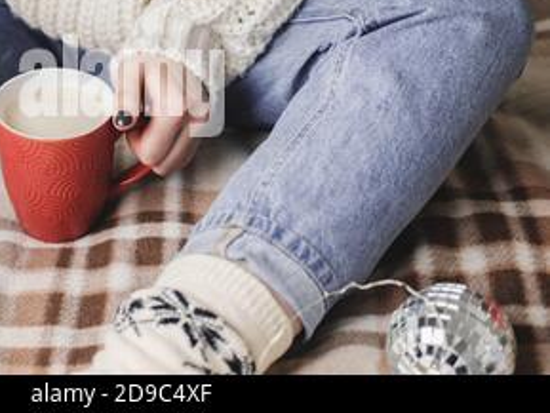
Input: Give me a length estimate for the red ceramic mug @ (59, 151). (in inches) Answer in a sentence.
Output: Based on the photo, the length of the red ceramic mug @ (59, 151) is estimated at 5.0 inches.
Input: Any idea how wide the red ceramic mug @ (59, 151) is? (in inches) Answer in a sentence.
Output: The width across the red ceramic mug @ (59, 151) works out to 3.4 inches.
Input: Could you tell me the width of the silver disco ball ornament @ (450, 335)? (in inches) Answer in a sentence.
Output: The width across the silver disco ball ornament @ (450, 335) works out to 3.2 inches.
